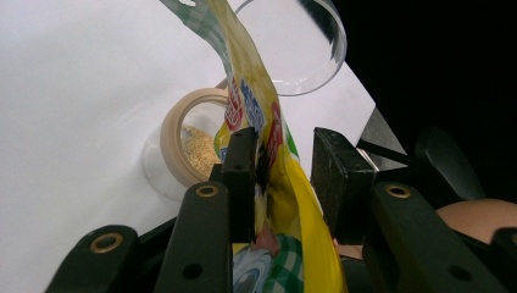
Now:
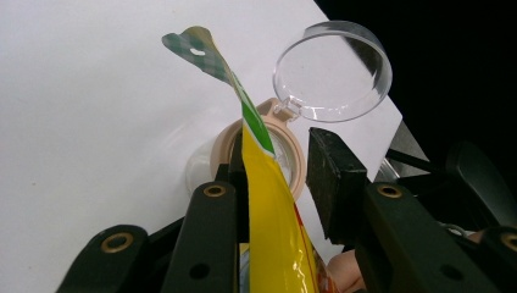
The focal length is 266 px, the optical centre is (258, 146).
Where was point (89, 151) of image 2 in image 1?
[30, 130]
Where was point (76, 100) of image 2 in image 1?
[14, 74]
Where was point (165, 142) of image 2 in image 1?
[120, 122]
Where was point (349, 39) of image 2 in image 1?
[300, 0]
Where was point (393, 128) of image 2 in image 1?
[366, 116]
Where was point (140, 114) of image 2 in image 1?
[92, 91]
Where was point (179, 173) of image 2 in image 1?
[136, 155]
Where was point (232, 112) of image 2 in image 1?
hidden
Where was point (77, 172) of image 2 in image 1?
[14, 152]
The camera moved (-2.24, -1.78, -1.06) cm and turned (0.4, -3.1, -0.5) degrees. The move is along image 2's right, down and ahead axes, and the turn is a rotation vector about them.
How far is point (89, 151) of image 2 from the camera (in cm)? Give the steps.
Same point in image 1: (30, 130)
Lens distortion: small
With the camera's turn undone = (30, 130) rotated by (-0.4, 3.1, 0.5) degrees = (54, 131)
Disparity in x = 54 − 89 = -35 px
Pixels from centre = 54 − 258 = -204 px
Depth = (focal length × move right − pixels from centre × move ahead) ÷ disparity = (266 × (-2.24) − (-204) × (-1.06)) ÷ (-35) = (-595.84 − 216.24) ÷ (-35) = -812.08 ÷ (-35) = 23.2 cm
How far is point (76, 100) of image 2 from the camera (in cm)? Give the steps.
Same point in image 1: (14, 74)
Lens distortion: small
With the camera's turn undone = (14, 74) rotated by (-0.4, 3.1, 0.5) degrees = (40, 77)
Disparity in x = 40 − 76 = -36 px
Pixels from centre = 40 − 258 = -218 px
Depth = (focal length × move right − pixels from centre × move ahead) ÷ disparity = (266 × (-2.24) − (-218) × (-1.06)) ÷ (-36) = (-595.84 − 231.08) ÷ (-36) = -826.92 ÷ (-36) = 23.0 cm
